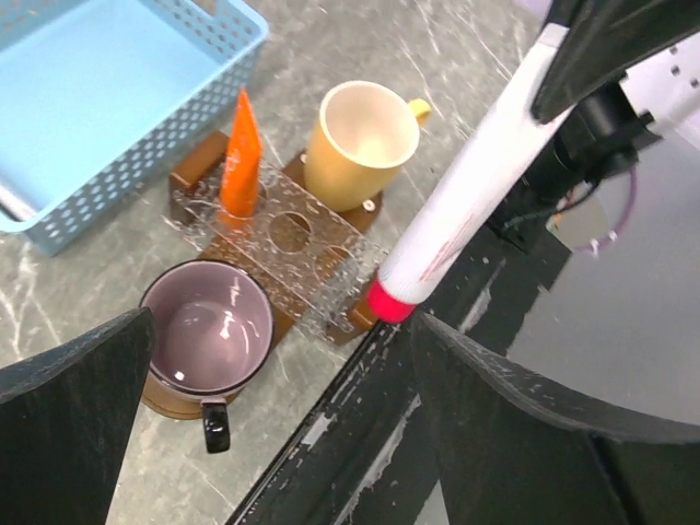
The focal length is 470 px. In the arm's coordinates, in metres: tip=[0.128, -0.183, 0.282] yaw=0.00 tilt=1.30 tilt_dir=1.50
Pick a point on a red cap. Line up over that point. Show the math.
Red cap: at (393, 311)
Spot straight below the gripper: (228, 391)
Offset right in the image ~ 0.081 m
Offset up in the image ~ 0.038 m
Image right, in the arm's axes = (cos(yaw), sin(yaw)) = (cos(0.00), sin(0.00)) = (1.000, 0.000)
Image up, in the arm's axes = (-sin(yaw), cos(yaw)) = (0.000, 1.000)
Move = offset right * image right + offset up * image up = 0.081 * (1.000, 0.000) + 0.038 * (0.000, 1.000) = (0.081, 0.038) m
Target = tip + move = (0.128, -0.183) + (0.081, 0.038) = (0.209, -0.145) m
Length of the move = sqrt(0.081**2 + 0.038**2) = 0.089 m
Already lined up (within 0.02 m)? 0.089 >= 0.02, so no
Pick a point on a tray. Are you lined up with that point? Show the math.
Tray: at (74, 90)
Spot straight below the gripper: (228, 391)
Offset right in the image ~ -0.161 m
Offset up in the image ~ 0.296 m
Image right, in the arm's axes = (cos(yaw), sin(yaw)) = (cos(0.00), sin(0.00)) = (1.000, 0.000)
Image up, in the arm's axes = (-sin(yaw), cos(yaw)) = (0.000, 1.000)
Move = offset right * image right + offset up * image up = -0.161 * (1.000, 0.000) + 0.296 * (0.000, 1.000) = (-0.161, 0.296) m
Target = tip + move = (0.128, -0.183) + (-0.161, 0.296) = (-0.033, 0.113) m
Length of the move = sqrt((-0.161)**2 + 0.296**2) = 0.337 m
Lined up (within 0.02 m)? 0.337 >= 0.02, so no
